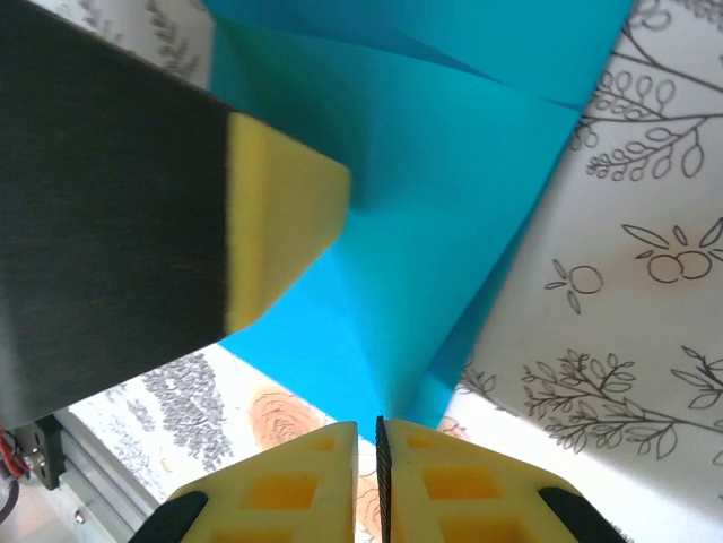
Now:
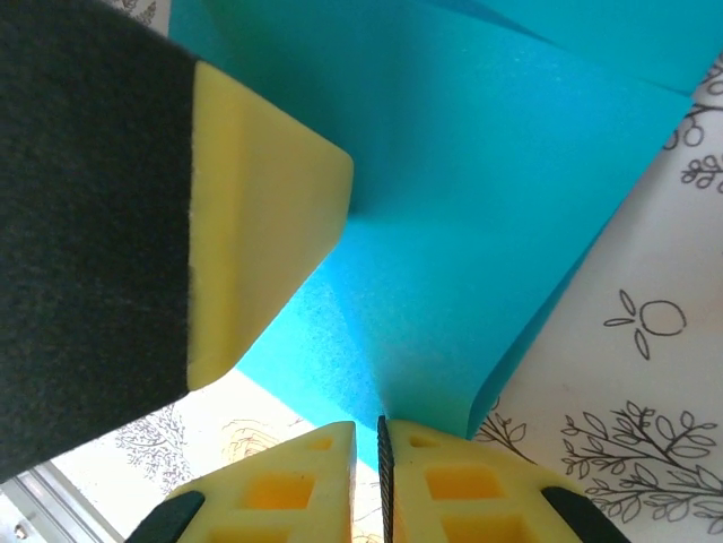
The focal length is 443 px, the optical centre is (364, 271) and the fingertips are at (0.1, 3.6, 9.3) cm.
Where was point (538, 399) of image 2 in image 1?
[501, 354]
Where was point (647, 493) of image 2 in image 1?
[591, 426]
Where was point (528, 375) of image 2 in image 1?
[492, 333]
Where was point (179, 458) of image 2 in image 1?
[218, 434]
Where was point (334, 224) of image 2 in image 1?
[334, 217]
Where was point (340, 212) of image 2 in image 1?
[338, 207]
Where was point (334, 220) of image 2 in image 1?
[336, 215]
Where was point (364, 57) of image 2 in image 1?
[353, 88]
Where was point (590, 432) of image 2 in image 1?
[543, 378]
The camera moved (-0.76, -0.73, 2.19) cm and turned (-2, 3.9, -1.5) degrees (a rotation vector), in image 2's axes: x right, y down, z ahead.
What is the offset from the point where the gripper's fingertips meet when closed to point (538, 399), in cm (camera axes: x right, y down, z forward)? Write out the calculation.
Match in image 1: (501, 354)
Lens distortion: small
Without the rotation = (501, 354) rotated by (2, -3.9, 1.5) degrees = (466, 340)
Disparity in x = 466 - 538 = -72 px
Pixels from centre = 466 - 364 = 102 px
Depth = (focal length * move right - pixels from centre * move ahead) / disparity = (443 * (-0.76) - 102 * 2.19) / (-72) = (-336.68 - 223.38) / (-72) = -560.06 / (-72) = 7.8 cm
Right of the camera = (x - centre x) * depth / focal length = (538 - 364) * 7.8 / 443 = 3.1 cm
Down from the camera = (y - centre y) * depth / focal length = (399 - 271) * 7.8 / 443 = 2.3 cm
Offset = (right, down, depth) - fingertips = (3.1, 2.3, 7.8) - (0.1, 3.6, 9.3) = (3.0, -1.3, -1.5) cm
Between the fingers? maybe
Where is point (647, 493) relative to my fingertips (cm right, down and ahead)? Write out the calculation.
Match in image 1: (591, 426)
Lens distortion: small
Without the rotation = (591, 426) rotated by (2, -3.9, 1.5) degrees = (548, 410)
Disparity in x = 548 - 647 = -99 px
Pixels from centre = 548 - 364 = 184 px
Depth = (focal length * move right - pixels from centre * move ahead) / disparity = (443 * (-0.76) - 184 * 2.19) / (-99) = (-336.68 - 402.96) / (-99) = -739.64 / (-99) = 7.5 cm
Right of the camera = (x - centre x) * depth / focal length = (647 - 364) * 7.5 / 443 = 4.8 cm
Down from the camera = (y - centre y) * depth / focal length = (493 - 271) * 7.5 / 443 = 3.8 cm
Offset = (right, down, depth) - fingertips = (4.8, 3.8, 7.5) - (0.1, 3.6, 9.3) = (4.7, 0.2, -1.8) cm
Between the fingers? maybe
